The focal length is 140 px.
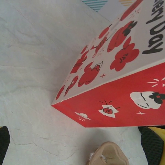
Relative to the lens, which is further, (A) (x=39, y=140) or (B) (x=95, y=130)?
(B) (x=95, y=130)

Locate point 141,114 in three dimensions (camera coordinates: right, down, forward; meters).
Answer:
(0.084, 0.046, 0.199)

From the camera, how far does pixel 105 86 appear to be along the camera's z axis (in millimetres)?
173

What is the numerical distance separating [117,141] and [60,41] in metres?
0.325

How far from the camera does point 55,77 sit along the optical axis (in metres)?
0.333

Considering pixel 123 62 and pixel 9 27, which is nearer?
pixel 123 62

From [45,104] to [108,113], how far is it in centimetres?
14.5

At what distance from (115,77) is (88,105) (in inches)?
3.78

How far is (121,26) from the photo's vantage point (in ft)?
0.759

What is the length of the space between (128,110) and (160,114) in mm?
41

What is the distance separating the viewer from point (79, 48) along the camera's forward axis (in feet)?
1.331

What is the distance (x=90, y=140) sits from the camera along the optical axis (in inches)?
13.46

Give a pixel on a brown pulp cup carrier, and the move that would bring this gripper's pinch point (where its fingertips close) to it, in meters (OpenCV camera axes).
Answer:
[108, 156], offset (0.070, 0.148, 0.244)

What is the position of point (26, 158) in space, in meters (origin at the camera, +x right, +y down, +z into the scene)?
(-0.107, 0.145, 0.249)

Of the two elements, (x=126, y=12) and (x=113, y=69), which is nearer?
(x=113, y=69)

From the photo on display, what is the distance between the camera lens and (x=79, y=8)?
45.6cm

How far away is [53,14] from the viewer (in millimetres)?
383

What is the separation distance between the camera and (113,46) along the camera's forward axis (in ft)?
0.673
